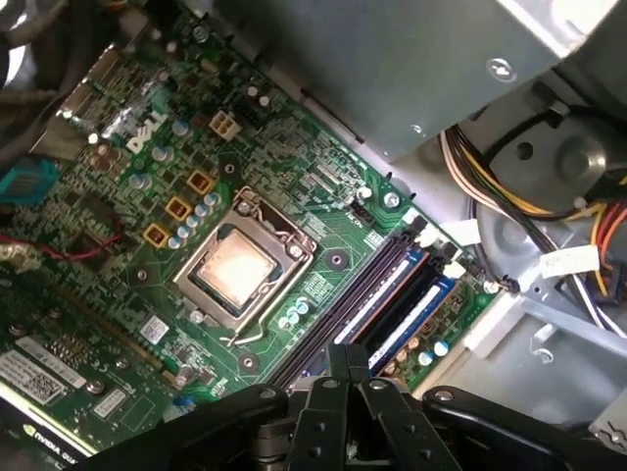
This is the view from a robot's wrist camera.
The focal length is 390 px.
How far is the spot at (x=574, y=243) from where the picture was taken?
21.2 centimetres.
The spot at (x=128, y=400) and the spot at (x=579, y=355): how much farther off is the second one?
5.9 centimetres.
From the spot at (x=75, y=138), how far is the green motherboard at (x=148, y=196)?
4.7 centimetres.
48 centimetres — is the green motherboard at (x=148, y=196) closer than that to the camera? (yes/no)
Yes.
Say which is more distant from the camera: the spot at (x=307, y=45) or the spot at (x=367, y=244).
The spot at (x=367, y=244).
